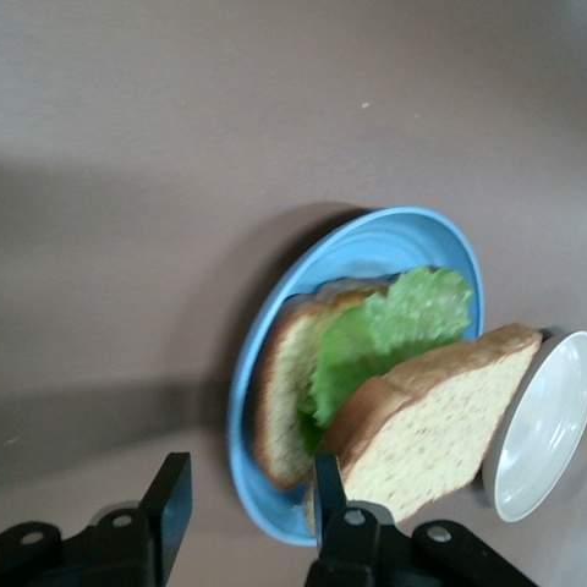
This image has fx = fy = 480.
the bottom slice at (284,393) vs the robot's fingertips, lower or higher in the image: higher
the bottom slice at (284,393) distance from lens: 0.221 meters
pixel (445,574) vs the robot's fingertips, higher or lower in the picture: lower
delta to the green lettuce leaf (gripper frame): 0.063 meters right, 0.036 meters up, 0.075 meters forward
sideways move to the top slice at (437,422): 0.085 meters right
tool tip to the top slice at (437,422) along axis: 0.065 meters
